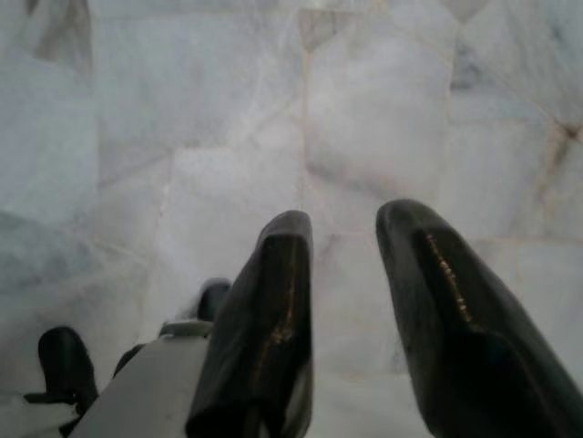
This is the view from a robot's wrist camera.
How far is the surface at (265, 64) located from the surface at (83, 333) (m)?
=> I get 0.589 m.
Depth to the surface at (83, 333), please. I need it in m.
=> Maybe 0.627 m.
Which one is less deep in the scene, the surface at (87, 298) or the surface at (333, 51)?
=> The surface at (87, 298).
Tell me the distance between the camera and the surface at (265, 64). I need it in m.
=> Around 0.722 m.
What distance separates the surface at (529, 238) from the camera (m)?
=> I'd estimate 0.715 m.
